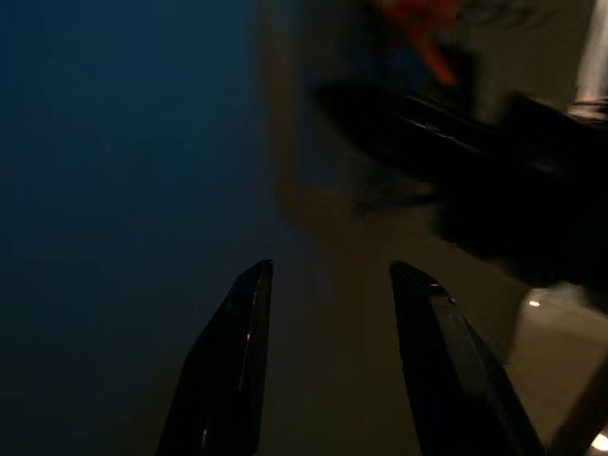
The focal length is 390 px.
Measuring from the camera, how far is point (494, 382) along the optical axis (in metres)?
0.07

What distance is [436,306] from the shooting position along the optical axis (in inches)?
3.18

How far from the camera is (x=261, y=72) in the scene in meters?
0.19

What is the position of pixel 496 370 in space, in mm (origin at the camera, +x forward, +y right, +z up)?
(69, 34, -26)

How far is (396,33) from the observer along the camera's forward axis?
23.0 centimetres

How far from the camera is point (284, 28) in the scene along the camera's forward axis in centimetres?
19.0

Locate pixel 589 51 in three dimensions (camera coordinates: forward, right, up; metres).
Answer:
(0.406, 0.295, 0.183)

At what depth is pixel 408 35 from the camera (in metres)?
0.23

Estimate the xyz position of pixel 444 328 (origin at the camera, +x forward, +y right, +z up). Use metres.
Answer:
(0.076, 0.027, -0.020)

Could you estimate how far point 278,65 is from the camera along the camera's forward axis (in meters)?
0.19

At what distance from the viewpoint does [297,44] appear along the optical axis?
19.6 centimetres

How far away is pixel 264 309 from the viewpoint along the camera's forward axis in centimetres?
9.2
